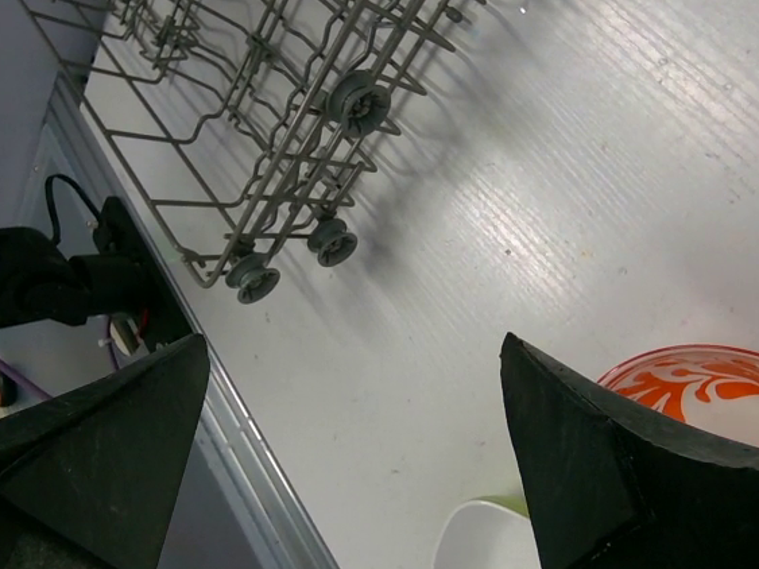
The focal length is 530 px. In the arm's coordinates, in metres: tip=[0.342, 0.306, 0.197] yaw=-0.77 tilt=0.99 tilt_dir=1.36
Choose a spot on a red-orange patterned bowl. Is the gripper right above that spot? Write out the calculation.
Red-orange patterned bowl: at (730, 393)
Where the gripper would land: (571, 294)
Gap right in the picture ≈ 0.077 m
Gap up in the picture ≈ -0.037 m
Picture right, in the arm's axes = (cos(yaw), sin(yaw)) = (cos(-0.77), sin(-0.77)) = (0.718, -0.696)
Picture up, in the arm's axes = (-sin(yaw), cos(yaw)) = (0.696, 0.718)
Move = gap right · picture right + gap up · picture up = 0.077 · (0.718, -0.696) + (-0.037) · (0.696, 0.718) = (0.030, -0.080) m
New position = tip + move = (0.342, 0.306) + (0.030, -0.080) = (0.372, 0.226) m
Distance to move = √(0.030² + (-0.080)²) = 0.085 m
Lined up (within 0.02 m)? 0.085 ≥ 0.02, so no
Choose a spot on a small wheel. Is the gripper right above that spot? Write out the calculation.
Small wheel: at (330, 242)
Where the gripper would land: (571, 294)
Gap right in the picture ≈ -0.133 m
Gap up in the picture ≈ 0.027 m
Picture right, in the arm's axes = (cos(yaw), sin(yaw)) = (cos(-0.77), sin(-0.77)) = (0.718, -0.696)
Picture up, in the arm's axes = (-sin(yaw), cos(yaw)) = (0.696, 0.718)
Move = gap right · picture right + gap up · picture up = -0.133 · (0.718, -0.696) + 0.027 · (0.696, 0.718) = (-0.077, 0.112) m
New position = tip + move = (0.342, 0.306) + (-0.077, 0.112) = (0.265, 0.418) m
Distance to move = √((-0.077)² + 0.112²) = 0.136 m
Lined up (within 0.02 m)? 0.136 ≥ 0.02, so no
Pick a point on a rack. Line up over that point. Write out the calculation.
Rack: at (283, 66)
Where the gripper would land: (571, 294)
Gap right in the picture ≈ -0.220 m
Gap up in the picture ≈ 0.161 m
Picture right, in the arm's axes = (cos(yaw), sin(yaw)) = (cos(-0.77), sin(-0.77)) = (0.718, -0.696)
Picture up, in the arm's axes = (-sin(yaw), cos(yaw)) = (0.696, 0.718)
Move = gap right · picture right + gap up · picture up = -0.220 · (0.718, -0.696) + 0.161 · (0.696, 0.718) = (-0.046, 0.269) m
New position = tip + move = (0.342, 0.306) + (-0.046, 0.269) = (0.296, 0.575) m
Distance to move = √((-0.046)² + 0.269²) = 0.273 m
Lined up before moving (within 0.02 m)? 0.273 ≥ 0.02, so no
